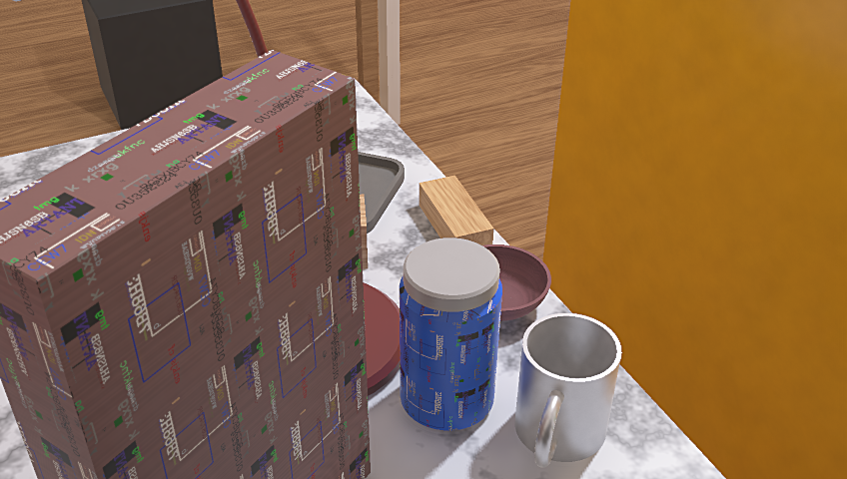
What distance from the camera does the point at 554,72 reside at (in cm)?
299.6

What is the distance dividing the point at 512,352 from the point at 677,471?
16.3cm

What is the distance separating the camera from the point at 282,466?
1.883 feet

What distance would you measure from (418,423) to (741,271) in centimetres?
53.4

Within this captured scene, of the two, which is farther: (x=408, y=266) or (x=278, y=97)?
(x=408, y=266)

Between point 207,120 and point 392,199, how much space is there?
503mm

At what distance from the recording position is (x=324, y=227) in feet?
1.70

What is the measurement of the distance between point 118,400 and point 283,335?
0.11 meters

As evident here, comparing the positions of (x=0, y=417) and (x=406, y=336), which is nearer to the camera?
(x=406, y=336)

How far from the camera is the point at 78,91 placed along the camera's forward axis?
2.88m

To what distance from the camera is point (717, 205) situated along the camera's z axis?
1103 millimetres

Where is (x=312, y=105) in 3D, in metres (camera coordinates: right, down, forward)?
(-0.055, -0.066, 0.471)

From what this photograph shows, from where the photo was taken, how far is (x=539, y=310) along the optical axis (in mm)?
826

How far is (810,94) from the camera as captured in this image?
932mm

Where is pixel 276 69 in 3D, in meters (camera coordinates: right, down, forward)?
(-0.077, -0.089, 0.500)

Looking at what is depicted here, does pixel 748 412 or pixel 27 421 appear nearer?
pixel 27 421

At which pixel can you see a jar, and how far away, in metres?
(448, 332), 0.650 metres

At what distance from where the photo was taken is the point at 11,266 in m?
0.37
